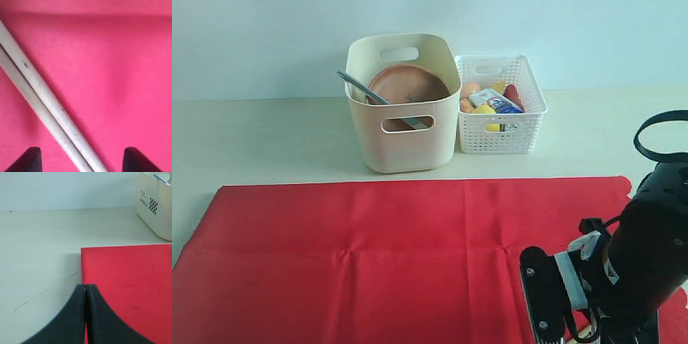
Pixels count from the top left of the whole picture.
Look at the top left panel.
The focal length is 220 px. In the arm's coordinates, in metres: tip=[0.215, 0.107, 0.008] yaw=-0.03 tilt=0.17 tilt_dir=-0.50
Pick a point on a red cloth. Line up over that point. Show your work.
Red cloth: at (156, 82)
Going straight down, the gripper lands at: (79, 146)
Gap right in the image ≈ 0.045 m
Gap up in the image ≈ 0.037 m
Image right, in the arm's axes = (cos(yaw), sin(yaw)) = (cos(-0.03), sin(-0.03)) = (1.000, -0.030)
Image up, in the arm's axes = (-sin(yaw), cos(yaw)) = (0.030, 1.000)
Move = gap right × image right + gap up × image up = 0.045 × (1.000, -0.030) + 0.037 × (0.030, 1.000) = (0.046, 0.036) m
New position = tip + move = (0.215, 0.107) + (0.046, 0.036) = (0.261, 0.143) m
Distance to move = √(0.046² + 0.036²) = 0.058 m
Lined up before the move (within 0.02 m)? 0.058 ≥ 0.02, so no
